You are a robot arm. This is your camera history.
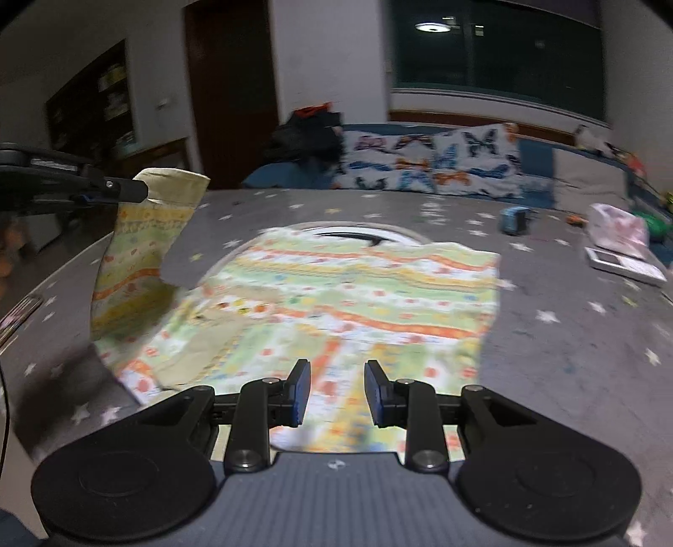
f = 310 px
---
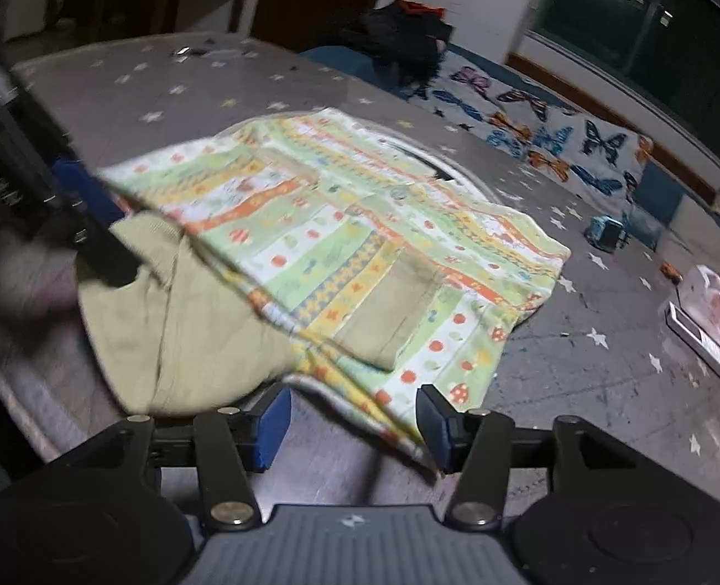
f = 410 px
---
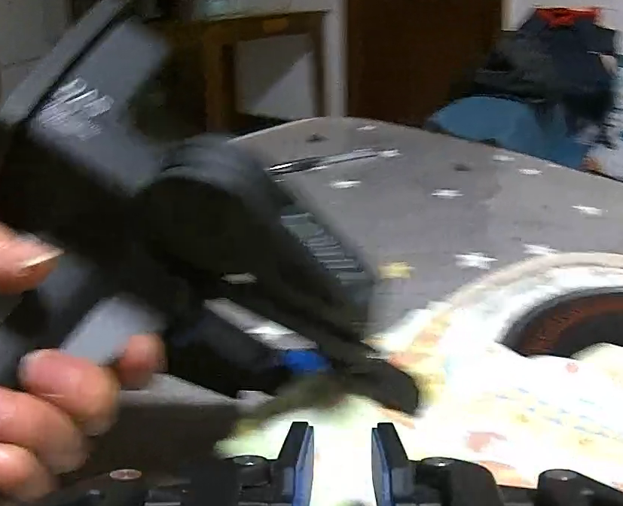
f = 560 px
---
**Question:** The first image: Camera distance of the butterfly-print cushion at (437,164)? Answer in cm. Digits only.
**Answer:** 170.9

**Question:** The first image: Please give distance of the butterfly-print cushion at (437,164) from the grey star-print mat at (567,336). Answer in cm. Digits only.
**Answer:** 171.5

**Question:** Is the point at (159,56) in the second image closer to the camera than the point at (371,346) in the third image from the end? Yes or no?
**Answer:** No

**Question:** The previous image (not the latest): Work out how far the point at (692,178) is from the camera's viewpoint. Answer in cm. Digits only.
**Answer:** 173.1

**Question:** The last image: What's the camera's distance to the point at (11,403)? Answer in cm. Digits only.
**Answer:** 12.2

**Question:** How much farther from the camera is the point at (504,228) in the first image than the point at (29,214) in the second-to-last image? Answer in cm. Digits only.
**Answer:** 33.0

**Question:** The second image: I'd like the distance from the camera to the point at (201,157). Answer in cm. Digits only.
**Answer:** 28.7

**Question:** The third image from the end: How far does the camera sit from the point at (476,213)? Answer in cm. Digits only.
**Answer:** 51.5

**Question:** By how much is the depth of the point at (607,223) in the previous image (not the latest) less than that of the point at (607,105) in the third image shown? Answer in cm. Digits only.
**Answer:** 121.1

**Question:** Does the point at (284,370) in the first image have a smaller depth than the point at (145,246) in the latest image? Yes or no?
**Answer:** No

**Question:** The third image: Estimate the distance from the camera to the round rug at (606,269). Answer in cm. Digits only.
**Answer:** 38.6

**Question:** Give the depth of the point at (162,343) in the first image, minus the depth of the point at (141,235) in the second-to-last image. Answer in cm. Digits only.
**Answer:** 5.0

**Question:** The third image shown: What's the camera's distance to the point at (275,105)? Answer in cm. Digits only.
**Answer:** 308.7

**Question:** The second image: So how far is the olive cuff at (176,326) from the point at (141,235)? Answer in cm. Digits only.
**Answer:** 6.3

